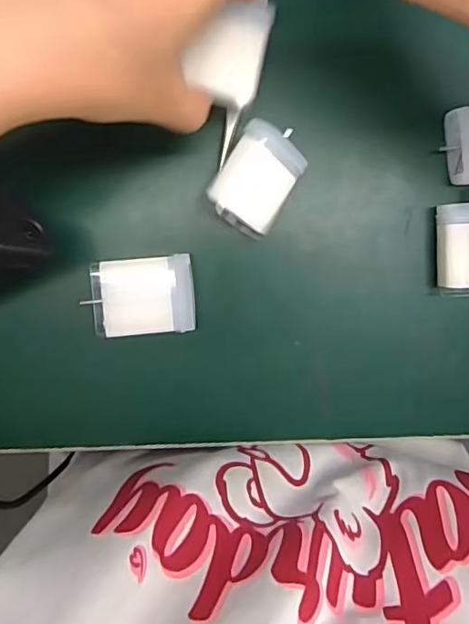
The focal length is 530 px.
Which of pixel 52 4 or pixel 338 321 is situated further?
pixel 338 321

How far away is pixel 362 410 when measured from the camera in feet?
1.008

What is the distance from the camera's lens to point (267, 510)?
272 mm

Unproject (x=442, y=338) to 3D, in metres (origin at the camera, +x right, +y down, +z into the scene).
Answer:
(0.123, 0.015, 0.310)

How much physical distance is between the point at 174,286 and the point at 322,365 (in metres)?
0.096

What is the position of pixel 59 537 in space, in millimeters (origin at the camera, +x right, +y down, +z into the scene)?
(-74, 95, 239)

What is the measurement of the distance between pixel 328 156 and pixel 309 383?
0.130 metres

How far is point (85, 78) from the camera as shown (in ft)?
0.545

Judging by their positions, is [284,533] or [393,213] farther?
[393,213]

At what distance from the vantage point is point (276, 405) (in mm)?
304

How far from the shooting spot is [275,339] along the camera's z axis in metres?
0.303

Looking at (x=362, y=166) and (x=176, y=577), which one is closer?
(x=176, y=577)

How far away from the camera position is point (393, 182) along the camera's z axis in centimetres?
29.4

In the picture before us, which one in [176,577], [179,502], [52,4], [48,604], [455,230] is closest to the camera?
[52,4]

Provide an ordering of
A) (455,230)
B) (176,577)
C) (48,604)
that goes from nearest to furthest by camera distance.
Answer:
1. (48,604)
2. (176,577)
3. (455,230)

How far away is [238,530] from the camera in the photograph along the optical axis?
0.258m

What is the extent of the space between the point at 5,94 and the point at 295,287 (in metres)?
0.183

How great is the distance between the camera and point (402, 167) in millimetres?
294

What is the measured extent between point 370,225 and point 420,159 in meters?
0.048

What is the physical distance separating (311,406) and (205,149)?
15.5 centimetres

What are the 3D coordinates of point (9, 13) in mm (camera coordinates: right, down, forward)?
(-64, -85, 147)

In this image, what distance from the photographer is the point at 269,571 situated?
224 mm

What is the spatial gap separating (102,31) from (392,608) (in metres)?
0.246
